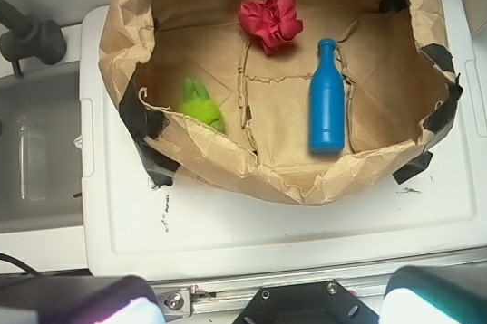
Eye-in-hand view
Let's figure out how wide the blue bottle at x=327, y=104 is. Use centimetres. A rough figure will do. 3 centimetres
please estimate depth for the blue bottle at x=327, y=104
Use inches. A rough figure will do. 11 inches
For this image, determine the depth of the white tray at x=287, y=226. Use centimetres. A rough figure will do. 29 centimetres
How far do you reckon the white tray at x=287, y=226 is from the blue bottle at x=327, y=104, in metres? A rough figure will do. 0.12 metres
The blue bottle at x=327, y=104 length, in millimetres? 113 millimetres
